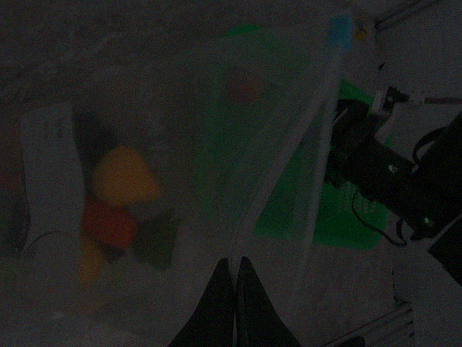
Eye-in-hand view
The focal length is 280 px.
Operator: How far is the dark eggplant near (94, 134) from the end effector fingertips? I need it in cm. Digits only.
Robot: 30
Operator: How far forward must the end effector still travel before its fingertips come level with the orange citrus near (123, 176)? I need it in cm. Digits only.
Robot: 22
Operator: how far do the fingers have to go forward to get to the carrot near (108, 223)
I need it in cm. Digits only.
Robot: 19
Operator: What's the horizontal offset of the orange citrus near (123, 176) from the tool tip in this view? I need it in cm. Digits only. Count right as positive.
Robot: -13
